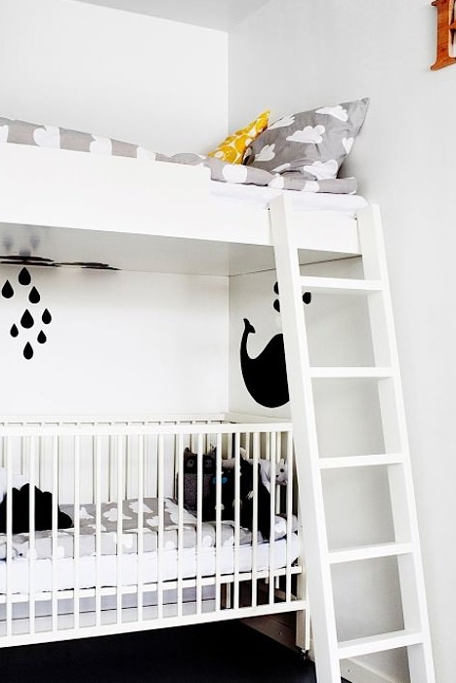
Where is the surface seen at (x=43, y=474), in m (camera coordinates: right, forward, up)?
(-0.75, 3.37, -0.54)

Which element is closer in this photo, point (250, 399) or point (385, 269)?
point (385, 269)

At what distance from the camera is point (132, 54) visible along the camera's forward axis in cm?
356

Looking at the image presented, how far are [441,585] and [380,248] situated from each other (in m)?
1.06

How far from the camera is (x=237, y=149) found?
124 inches

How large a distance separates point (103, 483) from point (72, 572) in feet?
2.85

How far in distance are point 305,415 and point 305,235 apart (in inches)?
23.7

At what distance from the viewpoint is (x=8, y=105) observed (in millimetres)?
3333

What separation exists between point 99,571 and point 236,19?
235 cm

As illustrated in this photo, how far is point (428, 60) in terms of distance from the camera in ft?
8.50

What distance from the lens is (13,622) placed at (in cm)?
310

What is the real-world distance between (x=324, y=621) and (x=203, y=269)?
1609mm

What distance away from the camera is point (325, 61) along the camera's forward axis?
121 inches

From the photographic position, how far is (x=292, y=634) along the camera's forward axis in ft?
10.5

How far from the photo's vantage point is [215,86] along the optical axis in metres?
3.74

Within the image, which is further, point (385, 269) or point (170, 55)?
point (170, 55)

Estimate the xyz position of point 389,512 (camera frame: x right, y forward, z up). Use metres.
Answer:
(0.53, 2.74, -0.57)

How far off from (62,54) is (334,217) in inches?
57.2

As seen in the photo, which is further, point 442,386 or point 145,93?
point 145,93

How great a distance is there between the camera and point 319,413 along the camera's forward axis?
3.08m

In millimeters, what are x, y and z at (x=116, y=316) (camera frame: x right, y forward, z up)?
(-472, 3530, 105)
